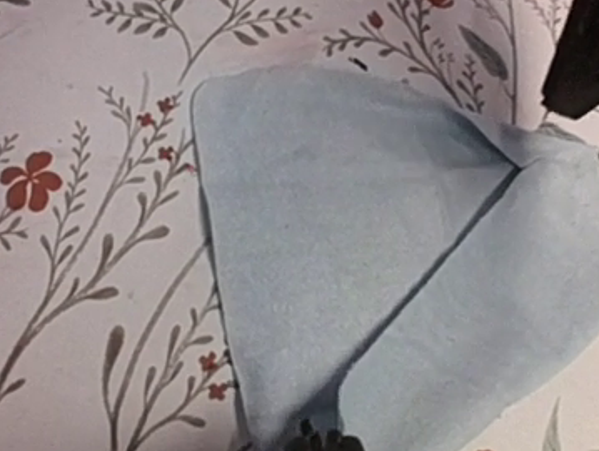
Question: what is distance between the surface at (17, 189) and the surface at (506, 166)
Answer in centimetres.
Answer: 13.1 centimeters

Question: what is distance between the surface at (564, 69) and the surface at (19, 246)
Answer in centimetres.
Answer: 13.3 centimeters

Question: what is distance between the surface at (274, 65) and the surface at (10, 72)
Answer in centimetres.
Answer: 6.9 centimeters

